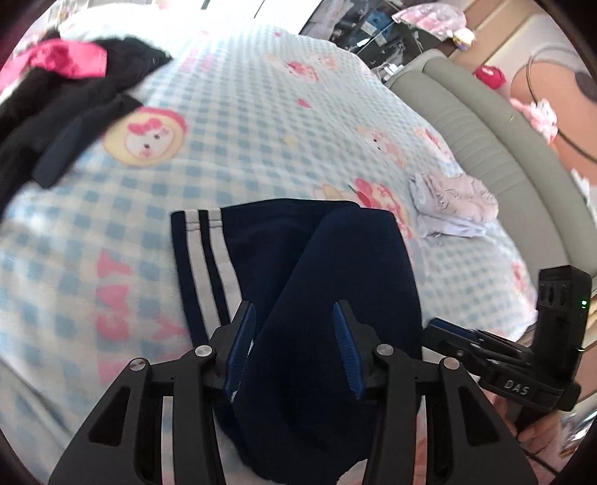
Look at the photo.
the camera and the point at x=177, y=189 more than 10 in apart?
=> No
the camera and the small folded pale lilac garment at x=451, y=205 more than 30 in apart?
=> No
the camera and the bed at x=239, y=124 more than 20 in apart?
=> No
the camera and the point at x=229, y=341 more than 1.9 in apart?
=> Yes
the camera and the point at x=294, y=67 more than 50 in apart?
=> No
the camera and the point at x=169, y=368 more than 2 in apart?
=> Yes
